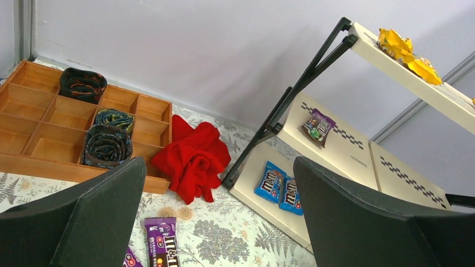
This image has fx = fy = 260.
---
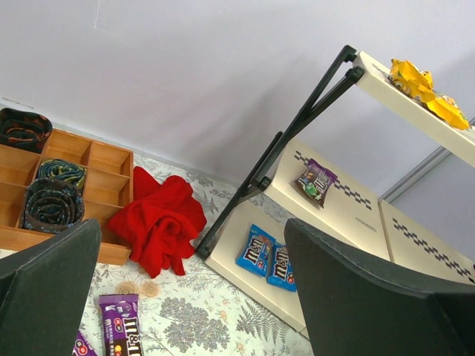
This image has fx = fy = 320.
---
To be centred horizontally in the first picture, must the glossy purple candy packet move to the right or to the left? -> right
